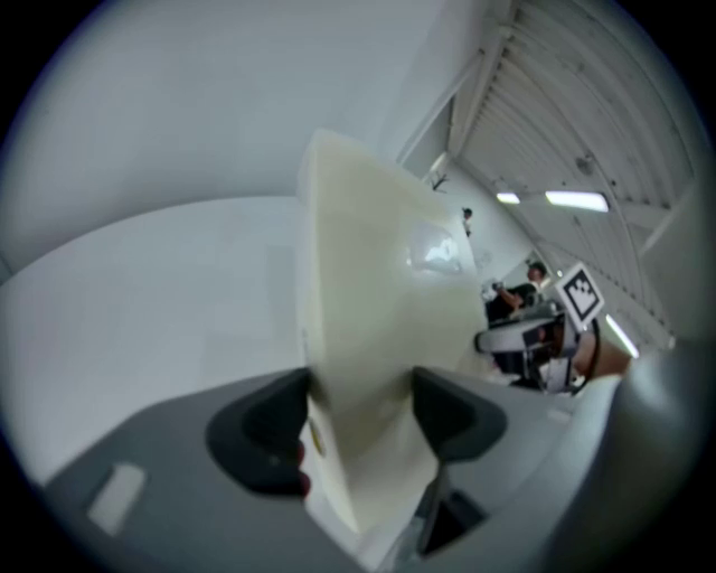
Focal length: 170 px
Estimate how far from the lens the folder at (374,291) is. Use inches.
3.9 inches
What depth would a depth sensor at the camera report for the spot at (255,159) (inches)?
14.0 inches
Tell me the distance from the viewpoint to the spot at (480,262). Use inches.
180.1 inches
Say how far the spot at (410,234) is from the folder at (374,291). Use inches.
2.3 inches
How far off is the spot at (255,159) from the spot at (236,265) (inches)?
14.4 inches
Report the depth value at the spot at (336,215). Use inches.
3.8 inches
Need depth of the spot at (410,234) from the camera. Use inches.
4.9 inches
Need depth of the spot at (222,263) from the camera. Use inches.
8.1 inches
